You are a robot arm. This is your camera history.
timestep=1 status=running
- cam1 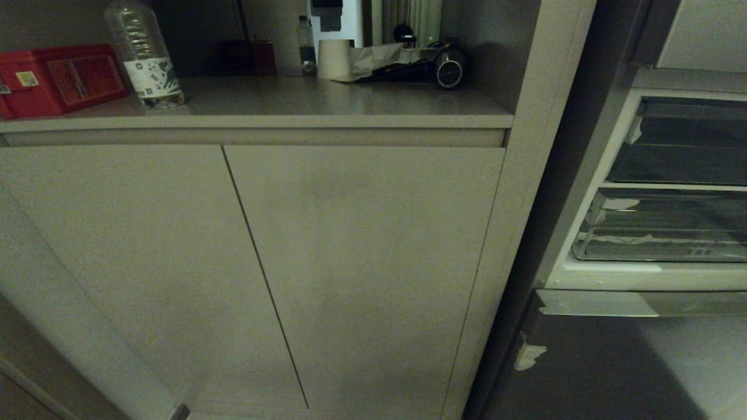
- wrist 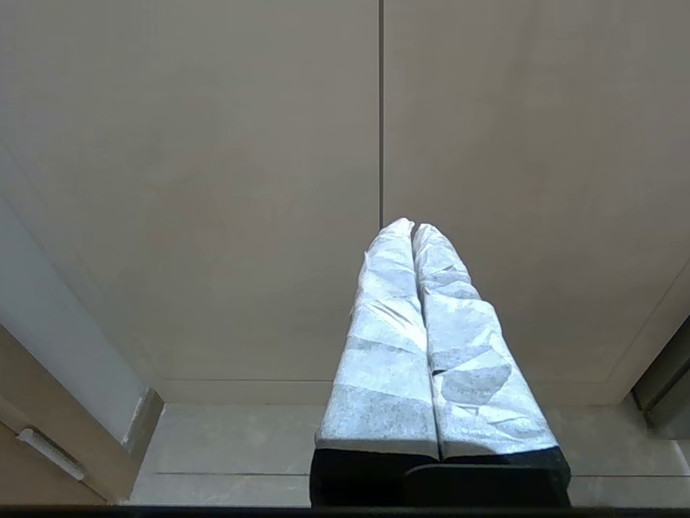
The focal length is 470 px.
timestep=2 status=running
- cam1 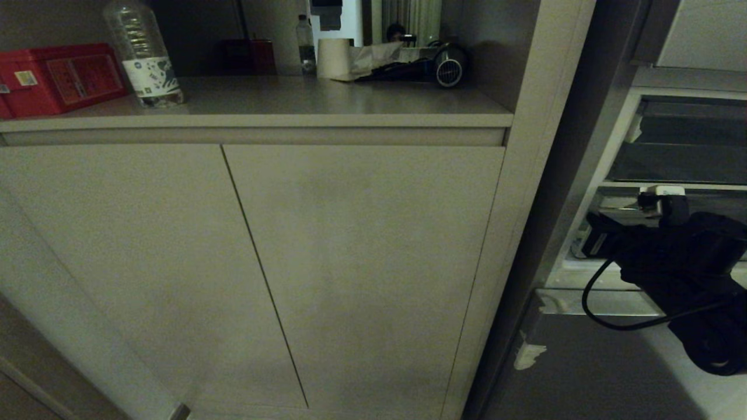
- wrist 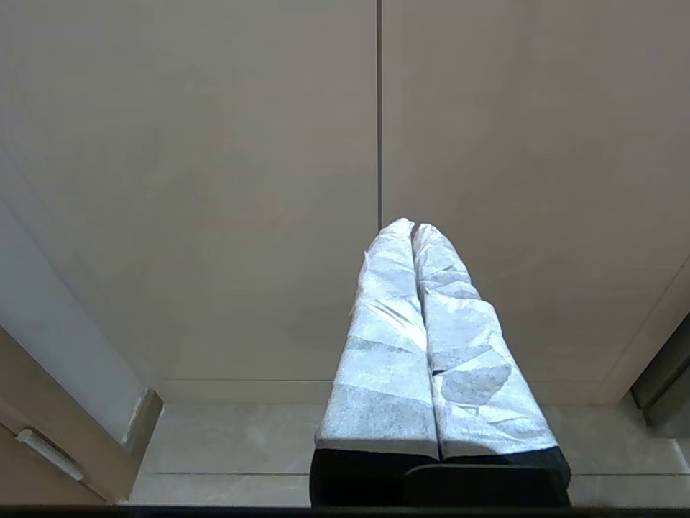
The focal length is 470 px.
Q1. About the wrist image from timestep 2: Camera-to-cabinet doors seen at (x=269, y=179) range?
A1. roughly 22.5 in

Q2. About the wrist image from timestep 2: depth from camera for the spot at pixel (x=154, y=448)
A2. roughly 40.0 in

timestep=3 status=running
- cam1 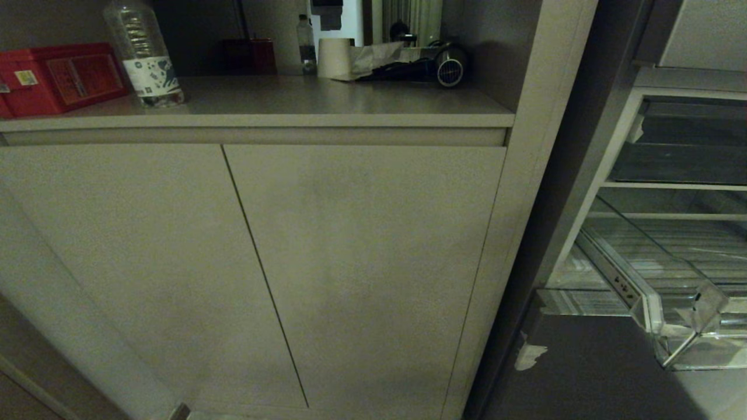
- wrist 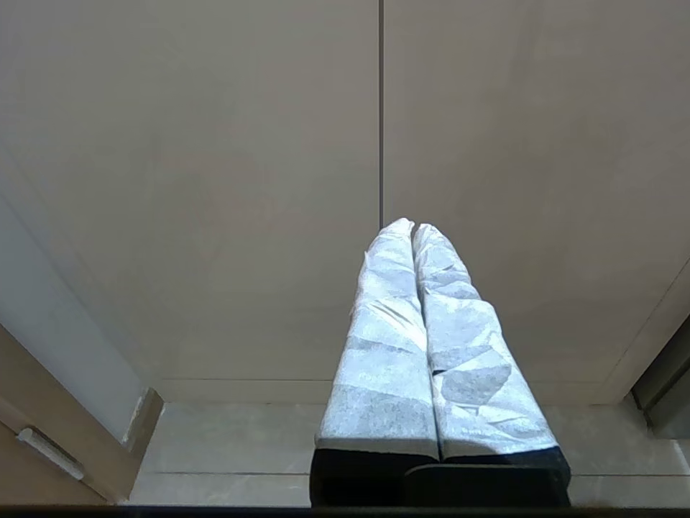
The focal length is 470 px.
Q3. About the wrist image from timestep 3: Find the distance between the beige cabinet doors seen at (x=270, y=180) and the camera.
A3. roughly 22.5 in

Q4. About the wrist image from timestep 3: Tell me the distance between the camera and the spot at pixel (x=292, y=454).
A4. roughly 38.6 in

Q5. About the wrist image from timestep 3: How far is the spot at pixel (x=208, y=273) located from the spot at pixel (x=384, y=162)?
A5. roughly 12.7 in

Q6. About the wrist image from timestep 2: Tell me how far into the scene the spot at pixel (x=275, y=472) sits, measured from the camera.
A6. roughly 37.8 in

